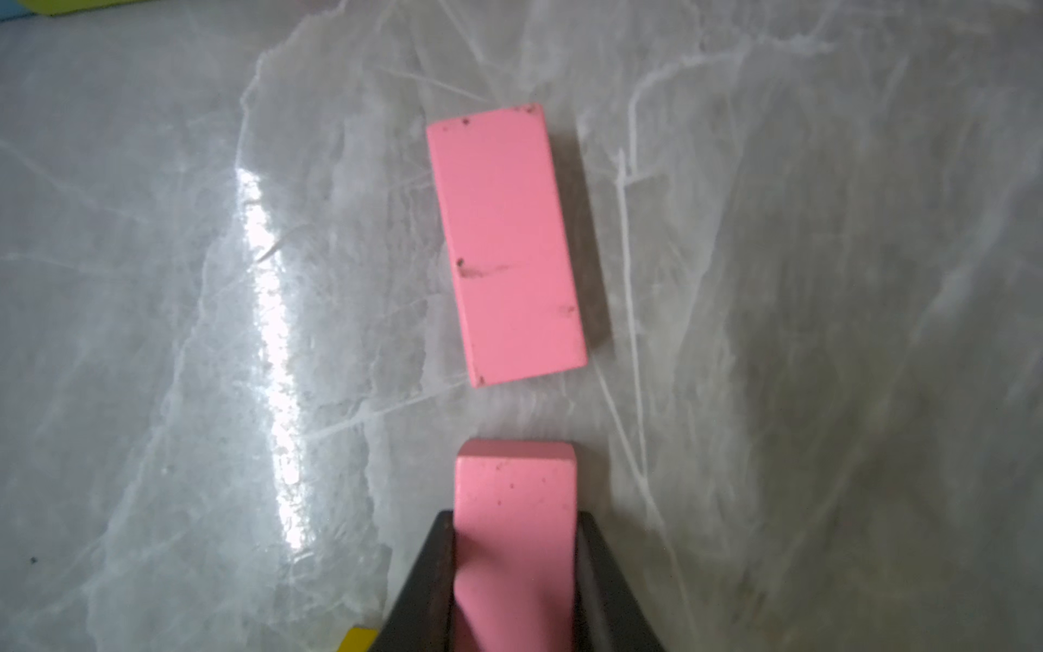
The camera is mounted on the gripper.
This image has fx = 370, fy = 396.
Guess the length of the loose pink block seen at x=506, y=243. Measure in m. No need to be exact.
It measures roughly 0.06m.
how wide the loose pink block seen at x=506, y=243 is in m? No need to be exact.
I'd say 0.03m.
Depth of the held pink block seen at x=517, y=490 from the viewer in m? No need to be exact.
It's 0.08m away.
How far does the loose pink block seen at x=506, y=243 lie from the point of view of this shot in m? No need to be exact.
It's 0.09m away.
